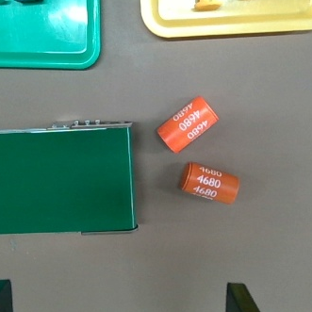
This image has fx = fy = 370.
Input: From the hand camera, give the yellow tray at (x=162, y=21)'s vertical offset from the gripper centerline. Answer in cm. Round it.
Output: up 21 centimeters
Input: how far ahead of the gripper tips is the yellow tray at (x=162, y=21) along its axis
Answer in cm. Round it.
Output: 37 centimeters
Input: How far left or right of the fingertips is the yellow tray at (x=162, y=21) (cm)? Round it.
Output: right 4 centimeters
